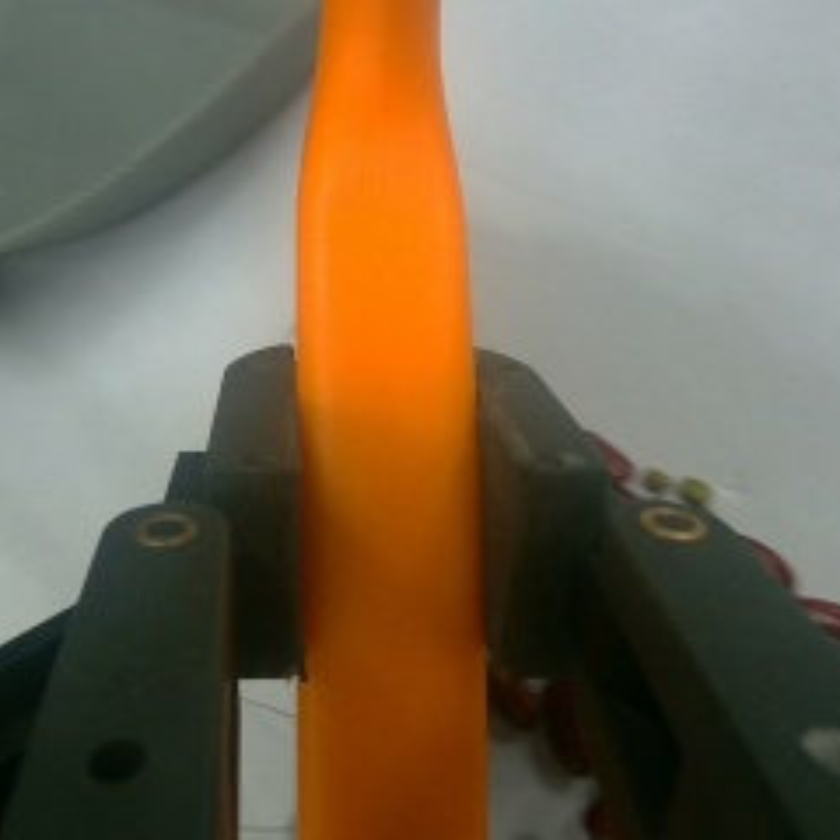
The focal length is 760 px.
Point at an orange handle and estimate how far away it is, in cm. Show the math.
Location: (393, 719)
Edges: (302, 420), (474, 420)
Size in pixels = 474 − 302 = 172 px
Actual size ≈ 1.7 cm
Depth = focal length × actual size ÷ size in pixels = 760 × 1.7 ÷ 172 = 7.5 cm
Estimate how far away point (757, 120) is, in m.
0.152
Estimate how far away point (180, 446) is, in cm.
18.3
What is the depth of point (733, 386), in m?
0.140
